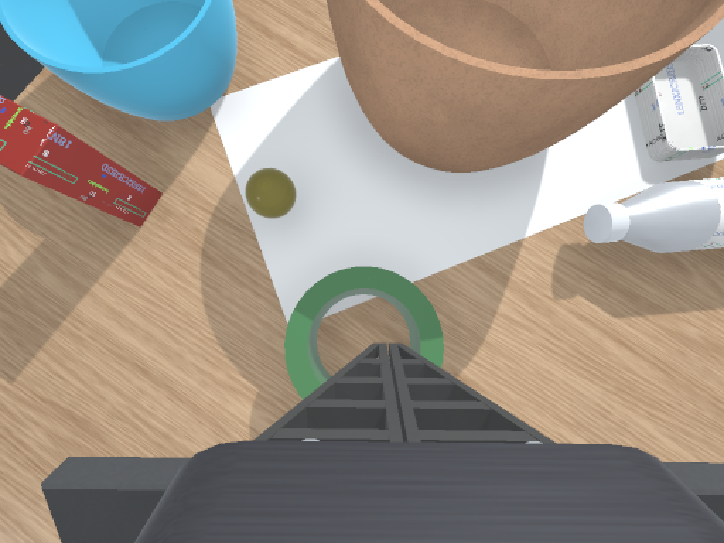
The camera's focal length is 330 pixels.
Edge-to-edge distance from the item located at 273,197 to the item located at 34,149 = 8 cm
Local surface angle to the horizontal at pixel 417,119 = 85 deg
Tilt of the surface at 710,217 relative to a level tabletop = 18 deg
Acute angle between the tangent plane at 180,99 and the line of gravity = 14 deg
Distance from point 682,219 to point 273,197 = 29 cm
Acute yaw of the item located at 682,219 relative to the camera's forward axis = 82 deg
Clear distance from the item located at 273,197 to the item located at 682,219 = 24 cm
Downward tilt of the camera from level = 81 deg
